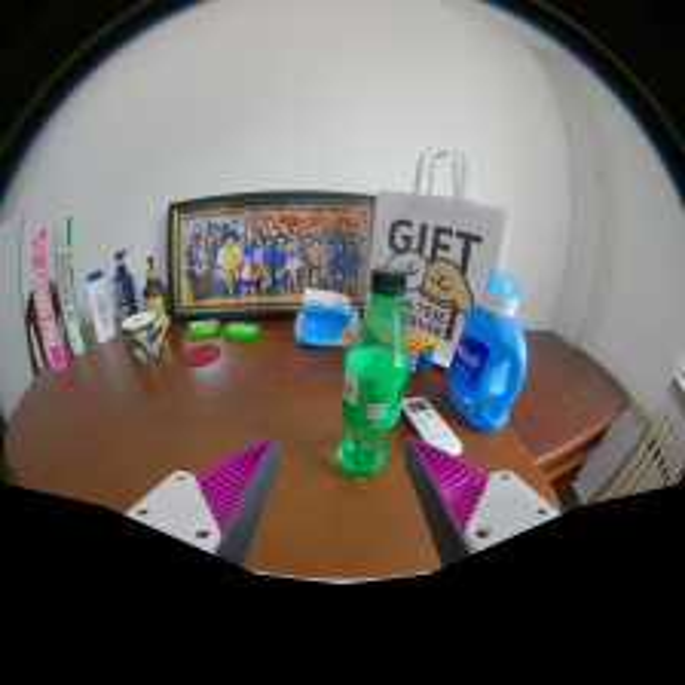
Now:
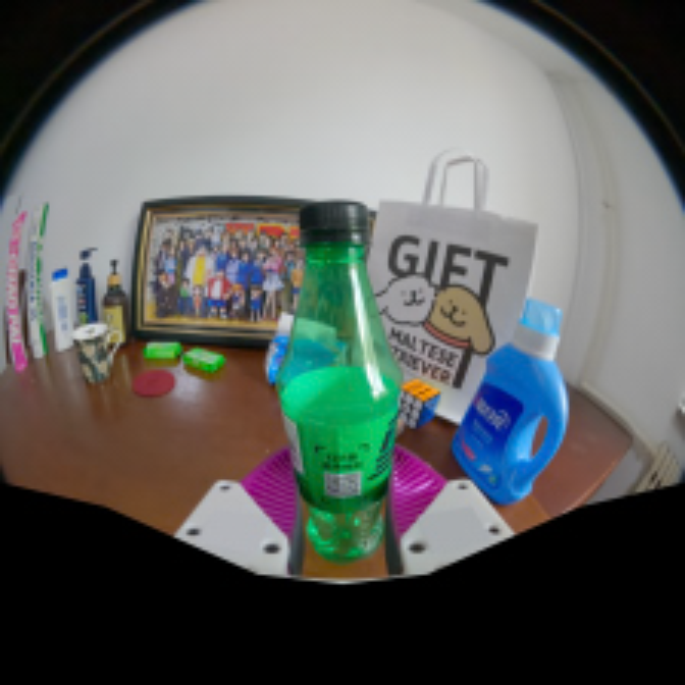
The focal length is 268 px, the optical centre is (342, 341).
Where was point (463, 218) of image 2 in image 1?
[445, 205]
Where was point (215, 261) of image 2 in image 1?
[242, 248]
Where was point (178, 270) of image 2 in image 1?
[210, 259]
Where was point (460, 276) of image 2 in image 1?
[445, 251]
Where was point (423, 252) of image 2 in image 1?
[415, 232]
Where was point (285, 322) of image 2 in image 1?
[309, 295]
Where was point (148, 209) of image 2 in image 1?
[175, 209]
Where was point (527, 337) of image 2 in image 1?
[490, 299]
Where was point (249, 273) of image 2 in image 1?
[273, 256]
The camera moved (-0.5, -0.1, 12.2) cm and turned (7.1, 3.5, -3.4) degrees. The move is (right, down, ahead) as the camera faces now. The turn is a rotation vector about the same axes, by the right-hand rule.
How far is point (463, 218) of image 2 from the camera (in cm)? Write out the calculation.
In image 1: (445, 205)
Lens distortion: too large to triangulate
Depth by eye ≈ 35.9 cm
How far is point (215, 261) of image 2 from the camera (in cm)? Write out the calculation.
In image 1: (242, 248)
Lens distortion: too large to triangulate
Depth by eye ≈ 54.8 cm
